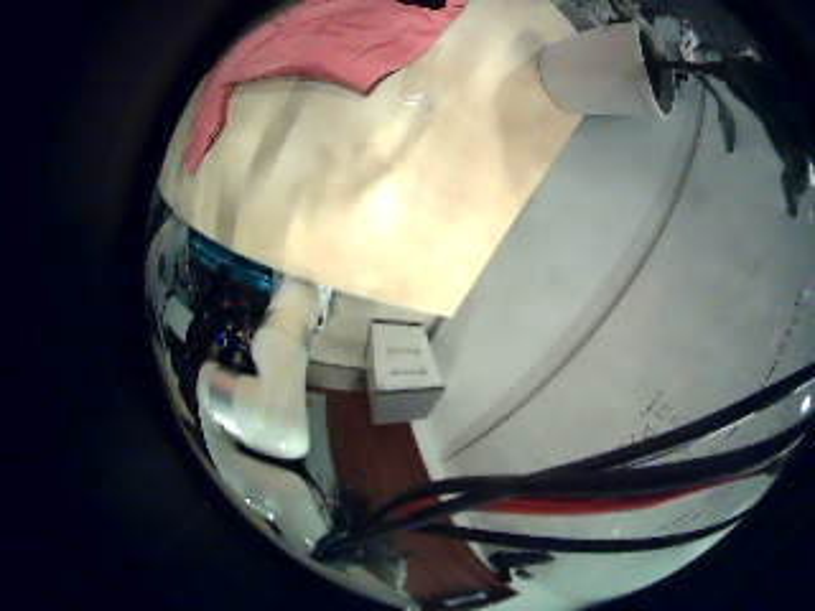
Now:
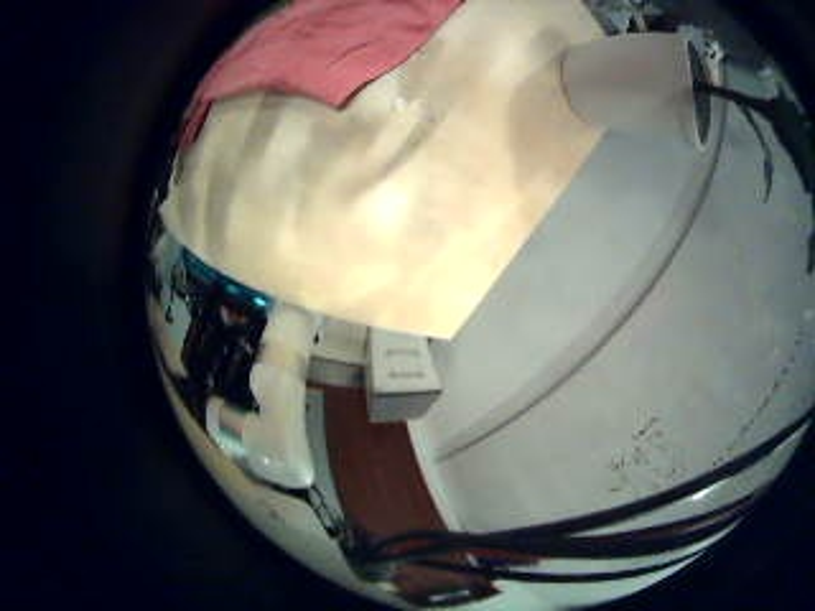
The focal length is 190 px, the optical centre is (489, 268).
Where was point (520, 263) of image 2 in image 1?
[516, 254]
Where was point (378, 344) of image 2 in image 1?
[379, 343]
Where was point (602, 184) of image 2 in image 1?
[589, 174]
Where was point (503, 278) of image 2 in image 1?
[499, 271]
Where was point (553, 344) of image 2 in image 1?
[552, 329]
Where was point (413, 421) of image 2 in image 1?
[417, 421]
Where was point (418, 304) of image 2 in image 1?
[420, 278]
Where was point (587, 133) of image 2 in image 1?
[566, 119]
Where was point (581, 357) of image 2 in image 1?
[581, 339]
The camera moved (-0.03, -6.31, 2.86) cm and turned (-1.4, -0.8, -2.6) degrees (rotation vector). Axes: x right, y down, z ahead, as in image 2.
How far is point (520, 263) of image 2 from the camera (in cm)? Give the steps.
In image 1: (516, 254)
Lens distortion: small
Corrected for the turn = (516, 254) rotated by (1.4, 0.8, 2.6) degrees = (519, 251)
Parallax in y = 251 - 263 = -12 px
Pixels from centre = 251 - 268 = -17 px
Depth = (focal length · move down - pixels from centre · move ahead) / parallax = (190 · (-6.31) - (-17) · 2.86) / (-12) = (-1198.9 - (-48.62)) / (-12) = -1150.28 / (-12) = 95.9 cm
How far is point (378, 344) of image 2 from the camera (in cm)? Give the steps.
In image 1: (379, 343)
Lens distortion: too large to triangulate
Depth ≈ 102.7 cm
